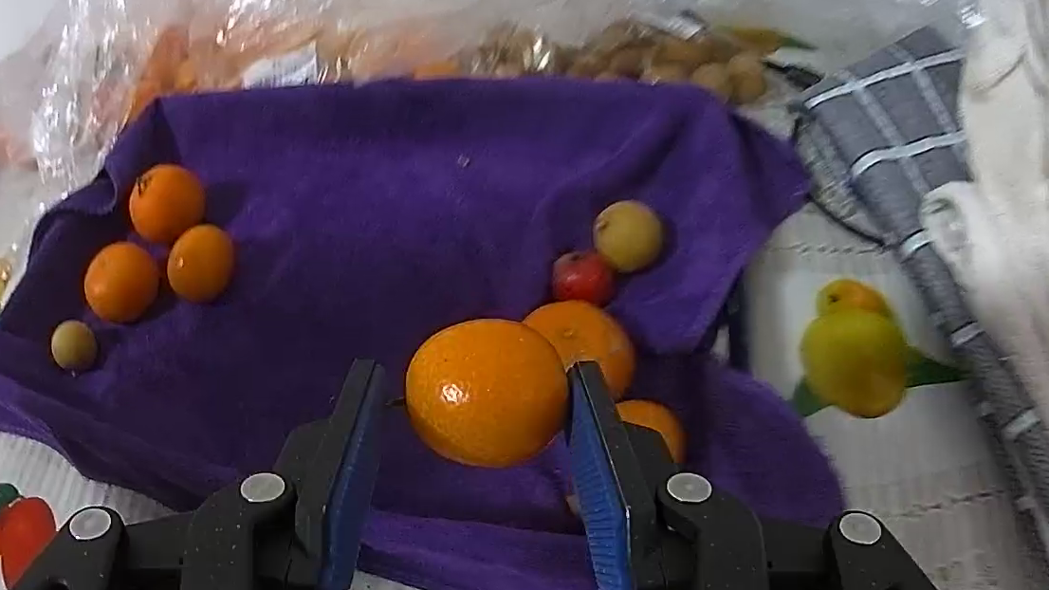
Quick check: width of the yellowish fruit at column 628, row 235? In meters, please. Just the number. 0.027
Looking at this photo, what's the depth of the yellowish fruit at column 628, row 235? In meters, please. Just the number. 0.211
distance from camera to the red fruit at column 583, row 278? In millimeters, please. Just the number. 207
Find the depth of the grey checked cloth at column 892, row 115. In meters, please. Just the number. 0.214
